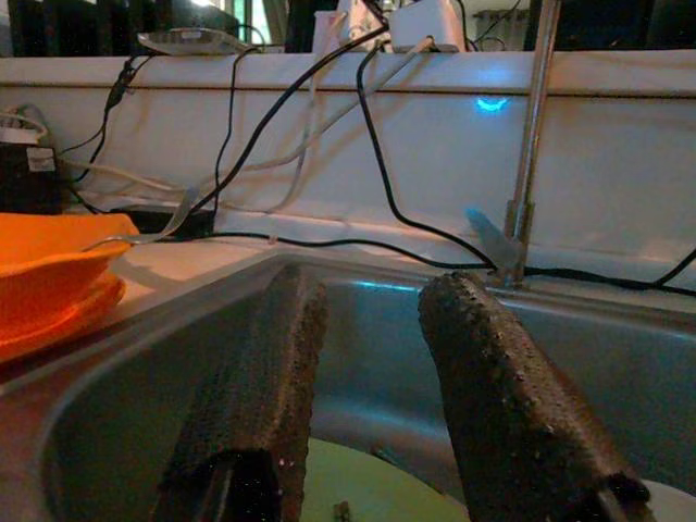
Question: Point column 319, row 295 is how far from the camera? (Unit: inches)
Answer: 3.7in

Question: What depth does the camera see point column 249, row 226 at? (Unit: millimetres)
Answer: 603mm

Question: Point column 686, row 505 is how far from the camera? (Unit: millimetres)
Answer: 292mm

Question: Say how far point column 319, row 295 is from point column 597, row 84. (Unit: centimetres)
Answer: 44.8cm

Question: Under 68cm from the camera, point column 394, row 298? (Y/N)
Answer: Y

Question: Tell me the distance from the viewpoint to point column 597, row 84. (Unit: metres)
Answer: 0.423m

